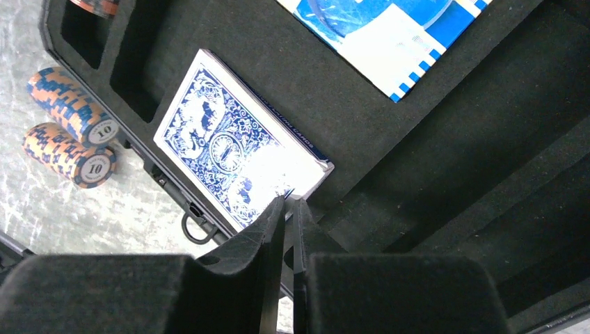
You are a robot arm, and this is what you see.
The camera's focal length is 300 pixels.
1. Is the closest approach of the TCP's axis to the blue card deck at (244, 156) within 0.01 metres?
Nope.
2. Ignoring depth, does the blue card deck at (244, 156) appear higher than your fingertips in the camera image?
Yep.
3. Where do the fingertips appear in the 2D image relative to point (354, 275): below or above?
Above.
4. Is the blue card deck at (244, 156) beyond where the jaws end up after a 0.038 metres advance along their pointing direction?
Nope.
